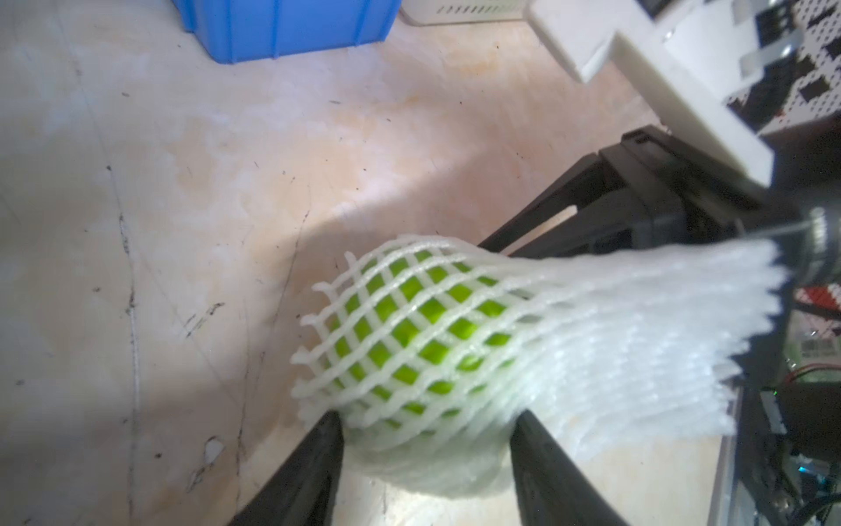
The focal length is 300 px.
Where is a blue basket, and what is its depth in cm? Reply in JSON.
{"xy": [243, 30], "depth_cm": 13.9}
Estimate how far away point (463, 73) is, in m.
0.245
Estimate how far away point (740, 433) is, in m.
0.266
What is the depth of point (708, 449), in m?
0.242
